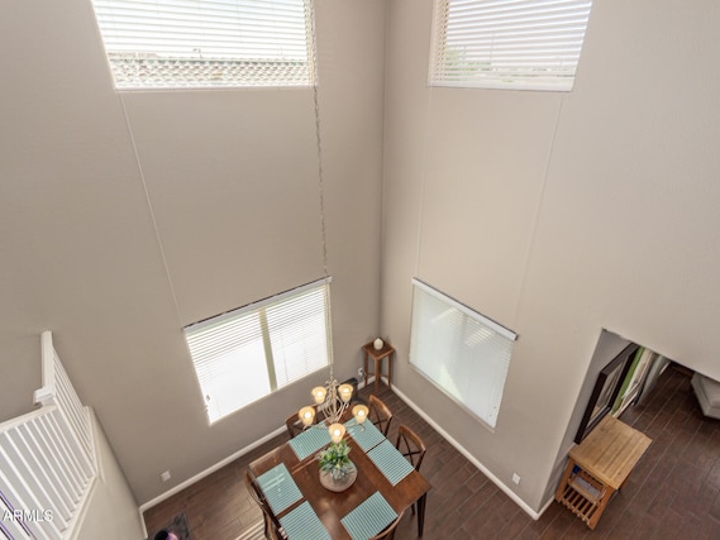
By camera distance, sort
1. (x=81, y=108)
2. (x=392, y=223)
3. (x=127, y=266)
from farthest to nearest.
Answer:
(x=392, y=223) > (x=127, y=266) > (x=81, y=108)

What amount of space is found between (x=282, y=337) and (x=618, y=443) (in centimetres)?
423

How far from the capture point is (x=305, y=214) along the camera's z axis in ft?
14.4

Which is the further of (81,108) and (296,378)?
(296,378)

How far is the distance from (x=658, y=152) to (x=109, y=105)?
13.2ft

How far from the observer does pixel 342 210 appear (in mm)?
4705

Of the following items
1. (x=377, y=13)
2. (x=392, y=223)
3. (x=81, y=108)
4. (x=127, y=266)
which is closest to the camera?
(x=81, y=108)

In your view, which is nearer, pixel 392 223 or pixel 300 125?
pixel 300 125

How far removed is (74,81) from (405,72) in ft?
9.98

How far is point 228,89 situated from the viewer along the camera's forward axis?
136 inches

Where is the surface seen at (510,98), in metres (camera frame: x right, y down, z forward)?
(1.32, -1.50, 3.29)

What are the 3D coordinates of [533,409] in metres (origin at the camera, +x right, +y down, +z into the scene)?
(1.85, 1.48, 4.01)

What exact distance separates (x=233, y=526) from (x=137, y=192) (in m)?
3.78

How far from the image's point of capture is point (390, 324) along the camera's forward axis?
5800 mm

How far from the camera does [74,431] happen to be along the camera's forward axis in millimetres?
2843

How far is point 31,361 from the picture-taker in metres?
3.19

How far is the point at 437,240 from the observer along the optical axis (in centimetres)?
448

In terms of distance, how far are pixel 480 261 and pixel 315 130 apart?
2251 millimetres

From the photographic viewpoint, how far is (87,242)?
3.22 metres

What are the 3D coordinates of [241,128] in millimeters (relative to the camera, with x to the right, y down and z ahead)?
(-1128, -1349, 3647)

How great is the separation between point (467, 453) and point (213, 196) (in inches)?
178

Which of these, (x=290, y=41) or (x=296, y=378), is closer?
(x=290, y=41)

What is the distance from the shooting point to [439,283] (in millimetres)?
4647
